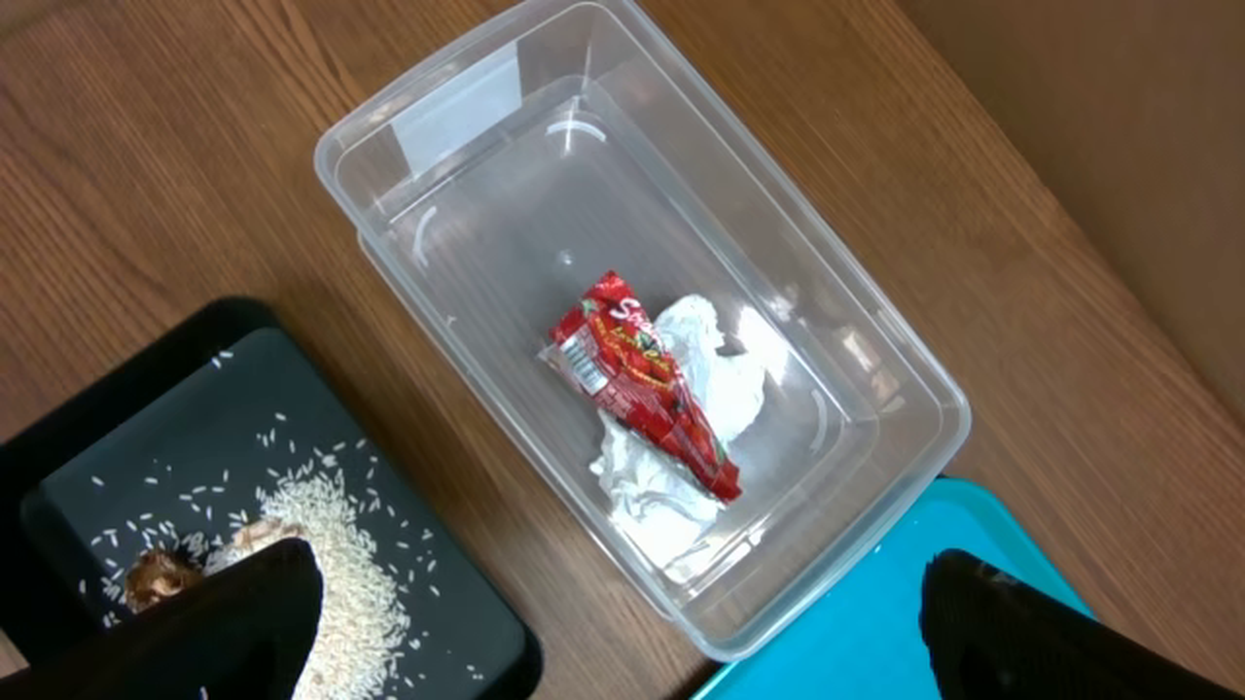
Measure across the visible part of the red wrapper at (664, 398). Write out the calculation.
Physical span ≈ 12.4 cm
Opposite edges: (574, 307), (737, 471)
Span in the image = √((737 - 574)² + (471 - 307)²) = 231 px
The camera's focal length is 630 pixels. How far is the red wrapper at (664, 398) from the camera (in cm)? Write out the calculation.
Depth = focal length × physical span / span in the image = 630 × 12.4 / 231 = 33.8 cm
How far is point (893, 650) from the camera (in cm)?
39.9
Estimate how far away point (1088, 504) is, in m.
0.442
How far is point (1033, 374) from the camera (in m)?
0.452
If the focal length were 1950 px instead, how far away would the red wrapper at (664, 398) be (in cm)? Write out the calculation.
Depth = focal length × physical span / span in the image = 1950 × 12.4 / 231 = 104.7 cm
